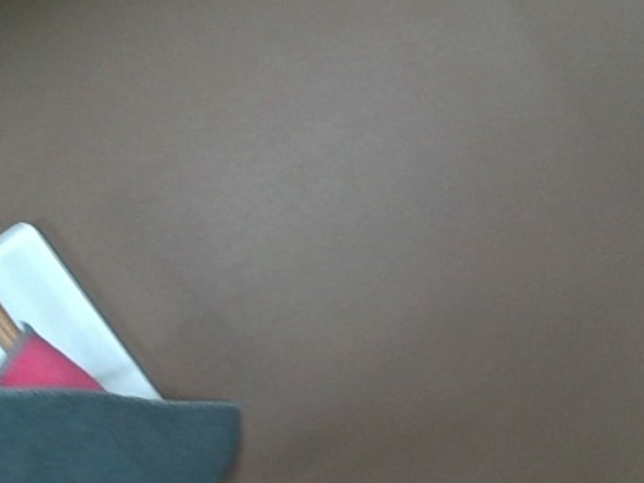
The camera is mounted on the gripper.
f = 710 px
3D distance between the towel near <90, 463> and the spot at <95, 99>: 266 mm
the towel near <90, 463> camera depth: 446 mm
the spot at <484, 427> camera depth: 533 mm
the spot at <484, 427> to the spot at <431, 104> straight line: 246 mm
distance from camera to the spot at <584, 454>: 533 mm
